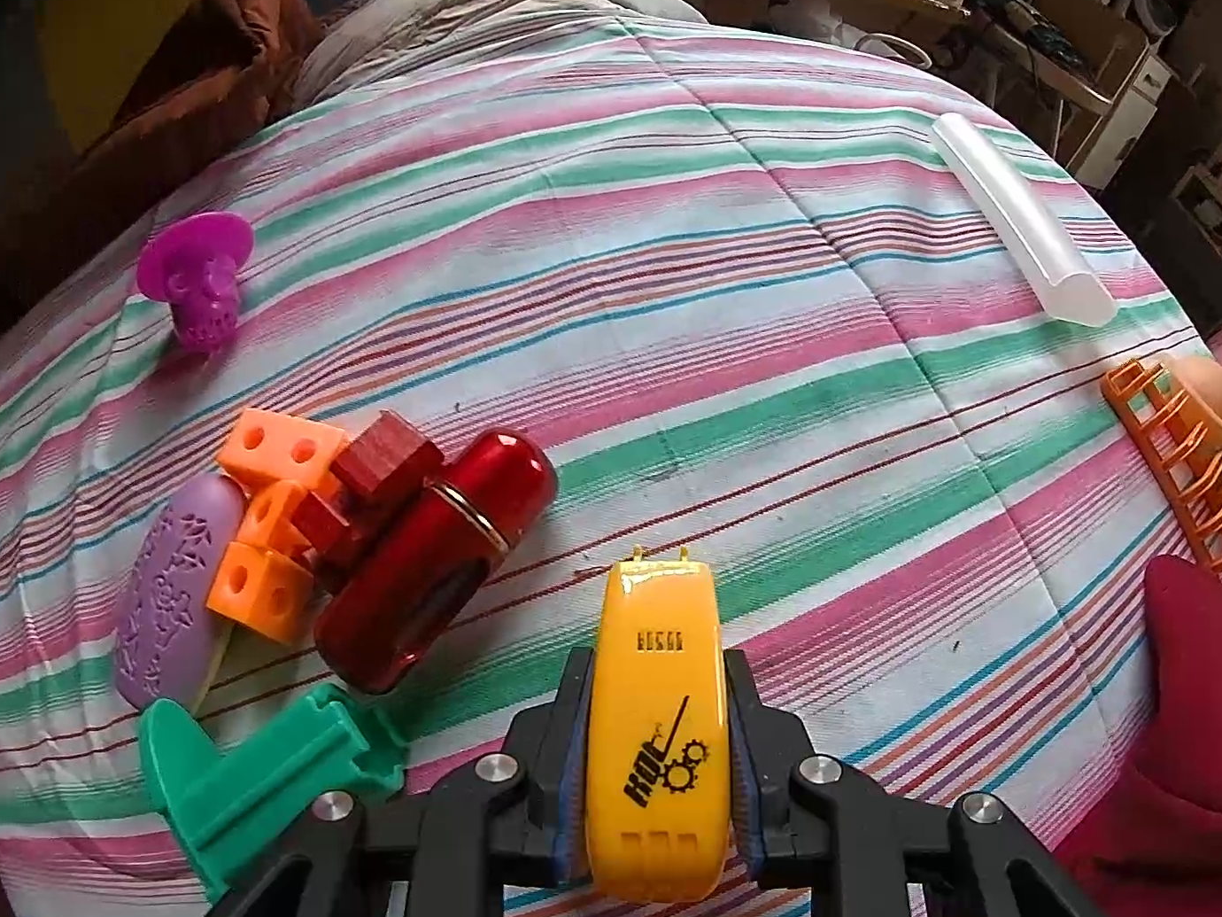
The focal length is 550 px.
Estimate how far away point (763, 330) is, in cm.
17.8
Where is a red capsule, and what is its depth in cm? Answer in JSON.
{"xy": [436, 557], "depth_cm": 12.1}
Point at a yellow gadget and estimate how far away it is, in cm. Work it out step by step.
Pixel: (658, 726)
Endpoints: (588, 725), (728, 725)
Apparent span = 728 - 588 = 140 px
True span ≈ 2.5 cm
Distance = focal length × true span / apparent span = 550 × 2.5 / 140 = 9.8 cm
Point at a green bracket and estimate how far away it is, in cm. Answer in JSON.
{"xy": [250, 778], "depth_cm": 8.6}
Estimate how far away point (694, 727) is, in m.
0.093
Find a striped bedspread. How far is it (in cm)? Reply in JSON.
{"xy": [746, 275], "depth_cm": 18.7}
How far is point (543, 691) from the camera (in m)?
0.132
